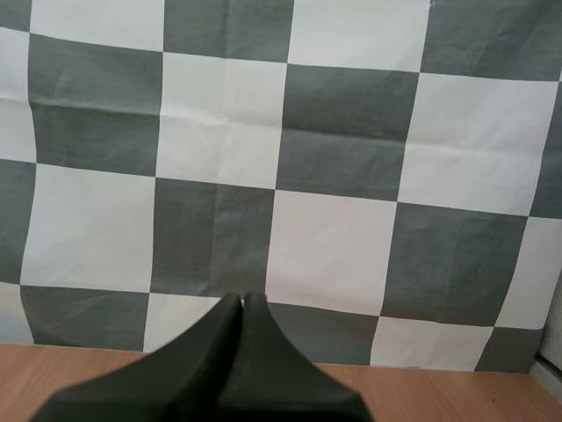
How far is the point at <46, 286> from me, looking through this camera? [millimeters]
around 437 millimeters
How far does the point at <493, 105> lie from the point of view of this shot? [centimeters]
around 40 centimeters
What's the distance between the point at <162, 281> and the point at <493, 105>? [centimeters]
around 47 centimeters
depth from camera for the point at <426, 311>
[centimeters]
around 45 centimeters
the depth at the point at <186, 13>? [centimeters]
around 41 centimeters
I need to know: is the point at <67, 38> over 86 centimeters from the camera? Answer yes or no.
no
